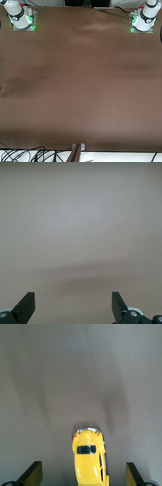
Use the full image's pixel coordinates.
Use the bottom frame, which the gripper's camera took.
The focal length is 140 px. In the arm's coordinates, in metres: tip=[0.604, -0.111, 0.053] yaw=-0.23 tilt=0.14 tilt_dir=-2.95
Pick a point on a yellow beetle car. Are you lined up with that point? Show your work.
Yellow beetle car: pixel (89, 466)
Where the gripper would land: (88, 457)
Offset right in the image ≈ 0.001 m
Offset up in the image ≈ -0.013 m
Image right, in the arm's axes = (cos(yaw), sin(yaw)) = (cos(-0.23), sin(-0.23)) = (0.974, -0.228)
Image up, in the arm's axes = (-sin(yaw), cos(yaw)) = (0.228, 0.974)
Move = offset right × image right + offset up × image up = 0.001 × (0.974, -0.228) + (-0.013) × (0.228, 0.974) = (-0.002, -0.013) m
Target = tip + move = (0.604, -0.111) + (-0.002, -0.013) = (0.602, -0.124) m
Length of the move = √((-0.002)² + (-0.013)²) = 0.013 m
Lined up (within 0.02 m)? 0.013 < 0.02, so yes
